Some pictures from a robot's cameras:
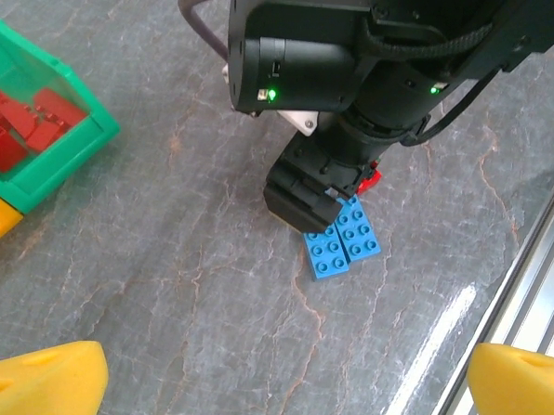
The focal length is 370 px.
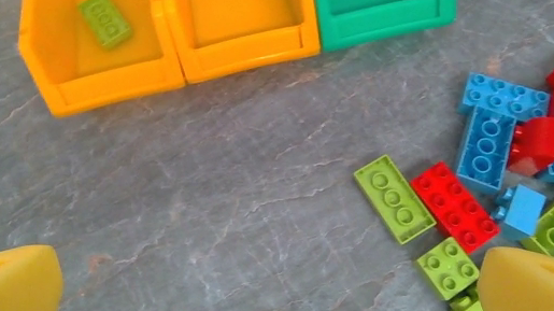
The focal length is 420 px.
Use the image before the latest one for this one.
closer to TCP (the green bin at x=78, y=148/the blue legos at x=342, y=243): The blue legos.
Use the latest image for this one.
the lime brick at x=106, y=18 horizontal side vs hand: Left.
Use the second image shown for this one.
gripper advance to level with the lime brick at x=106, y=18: 35 cm.
